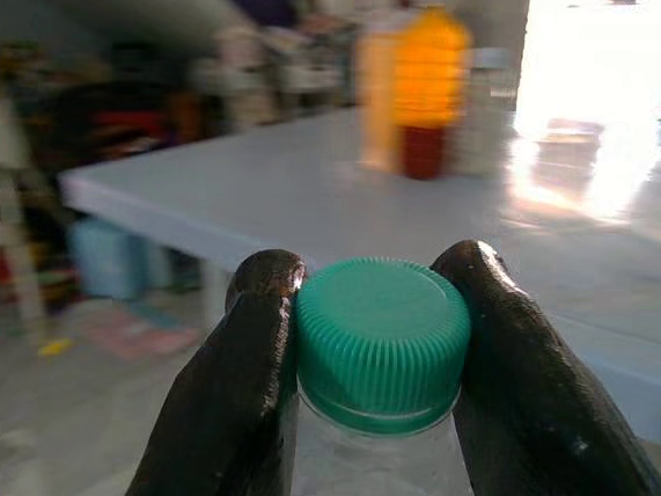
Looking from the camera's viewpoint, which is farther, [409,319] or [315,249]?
[315,249]

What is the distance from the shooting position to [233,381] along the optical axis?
61 mm

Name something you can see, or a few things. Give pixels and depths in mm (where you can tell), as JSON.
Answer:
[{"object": "green cap", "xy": [384, 340], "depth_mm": 69}, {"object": "clear water bottle", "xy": [369, 487]}]

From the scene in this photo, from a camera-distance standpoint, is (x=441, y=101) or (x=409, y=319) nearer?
(x=409, y=319)

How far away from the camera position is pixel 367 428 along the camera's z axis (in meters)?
0.072

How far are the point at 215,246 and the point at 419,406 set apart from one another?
40.6cm

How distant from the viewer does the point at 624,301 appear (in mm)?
317

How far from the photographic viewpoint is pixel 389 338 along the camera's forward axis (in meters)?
0.069

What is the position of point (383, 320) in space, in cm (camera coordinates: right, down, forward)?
(0.8, 1.1, 7.4)

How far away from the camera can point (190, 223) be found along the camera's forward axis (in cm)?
47.6

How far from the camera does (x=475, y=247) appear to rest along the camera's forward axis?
9.3cm

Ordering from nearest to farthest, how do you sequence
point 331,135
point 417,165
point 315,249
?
point 315,249 < point 417,165 < point 331,135

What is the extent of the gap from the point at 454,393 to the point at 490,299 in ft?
0.053

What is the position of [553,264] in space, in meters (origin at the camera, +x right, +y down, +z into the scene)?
(0.176, 0.013, 0.369)

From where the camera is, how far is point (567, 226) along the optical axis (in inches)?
17.36

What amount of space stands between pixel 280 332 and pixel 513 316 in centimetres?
3.5

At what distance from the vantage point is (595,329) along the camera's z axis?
0.289 metres

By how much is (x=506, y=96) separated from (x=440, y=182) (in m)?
0.120
